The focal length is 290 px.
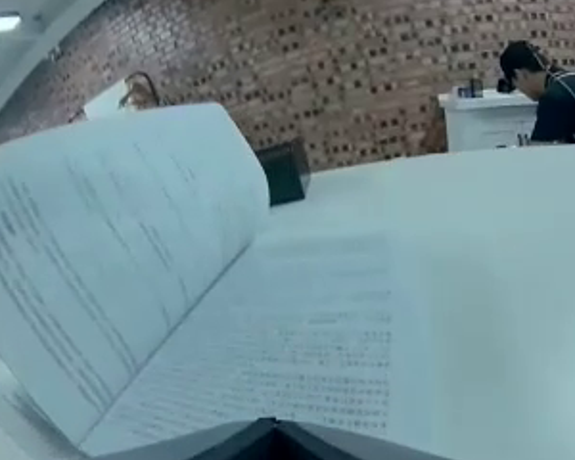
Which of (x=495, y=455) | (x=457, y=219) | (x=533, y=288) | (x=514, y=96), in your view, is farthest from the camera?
(x=514, y=96)

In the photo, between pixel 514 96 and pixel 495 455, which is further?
pixel 514 96

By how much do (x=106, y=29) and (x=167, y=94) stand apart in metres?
0.898

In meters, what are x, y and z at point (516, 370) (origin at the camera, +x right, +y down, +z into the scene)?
(0.121, 0.069, 0.117)

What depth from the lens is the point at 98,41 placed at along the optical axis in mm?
2148

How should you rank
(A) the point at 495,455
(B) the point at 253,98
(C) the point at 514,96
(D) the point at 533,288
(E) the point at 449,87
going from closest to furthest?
(A) the point at 495,455 < (D) the point at 533,288 < (C) the point at 514,96 < (E) the point at 449,87 < (B) the point at 253,98

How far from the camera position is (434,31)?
1.599 metres

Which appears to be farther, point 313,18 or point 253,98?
point 253,98

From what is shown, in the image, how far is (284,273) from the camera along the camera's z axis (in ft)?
0.865

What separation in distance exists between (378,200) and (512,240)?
7.04 inches

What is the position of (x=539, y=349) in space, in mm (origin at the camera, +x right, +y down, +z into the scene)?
(141, 61, 122)

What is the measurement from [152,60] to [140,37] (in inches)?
9.13

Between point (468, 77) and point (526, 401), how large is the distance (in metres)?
2.174

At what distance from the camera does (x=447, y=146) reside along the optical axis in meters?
1.877

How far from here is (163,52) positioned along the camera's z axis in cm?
209.5

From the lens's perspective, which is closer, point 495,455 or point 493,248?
point 495,455

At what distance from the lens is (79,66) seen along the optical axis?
2293 mm

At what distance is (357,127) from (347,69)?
0.395 meters

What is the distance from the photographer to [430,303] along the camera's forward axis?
0.596 ft

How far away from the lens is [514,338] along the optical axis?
0.443 ft

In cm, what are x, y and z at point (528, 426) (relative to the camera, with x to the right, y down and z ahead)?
(11.0, 8.3, 8.9)

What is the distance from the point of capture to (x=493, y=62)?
1.559 metres
